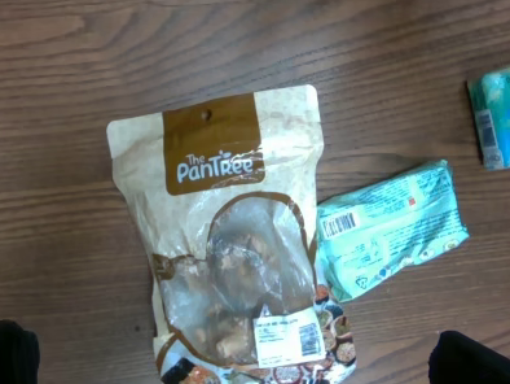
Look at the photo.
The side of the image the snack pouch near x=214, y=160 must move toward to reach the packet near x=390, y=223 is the right.
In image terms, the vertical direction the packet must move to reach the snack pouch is up.
